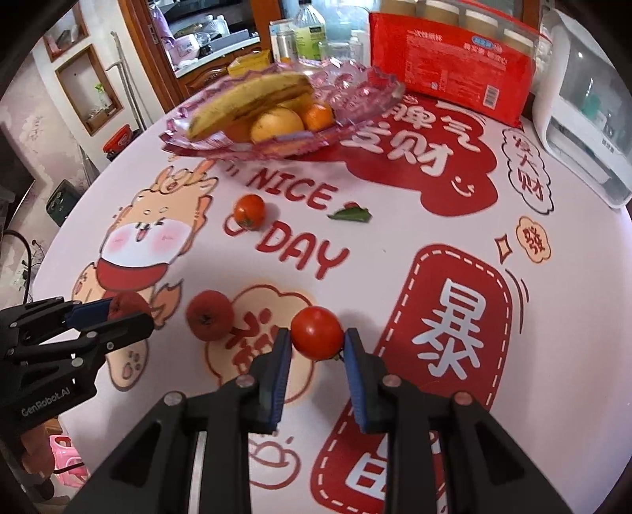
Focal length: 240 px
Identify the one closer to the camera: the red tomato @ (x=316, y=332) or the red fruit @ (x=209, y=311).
red tomato
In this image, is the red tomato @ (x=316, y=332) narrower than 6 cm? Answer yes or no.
Yes
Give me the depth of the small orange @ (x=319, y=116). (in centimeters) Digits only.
22
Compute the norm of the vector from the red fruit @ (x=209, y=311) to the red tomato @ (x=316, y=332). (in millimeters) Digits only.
73
